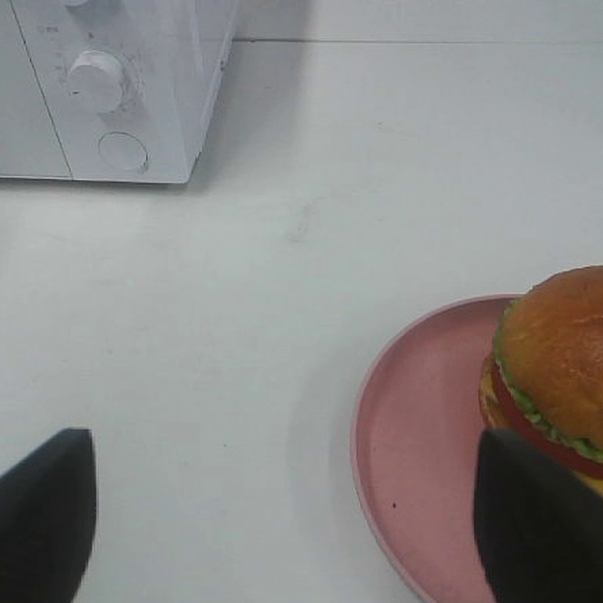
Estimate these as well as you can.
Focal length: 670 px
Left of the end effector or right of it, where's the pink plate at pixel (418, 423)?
Right.
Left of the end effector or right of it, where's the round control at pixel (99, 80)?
Left.
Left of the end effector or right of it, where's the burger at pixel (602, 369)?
Right.
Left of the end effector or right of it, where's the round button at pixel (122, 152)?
Left.
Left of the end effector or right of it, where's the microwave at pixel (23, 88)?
Left.
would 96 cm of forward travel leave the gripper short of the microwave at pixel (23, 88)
No.
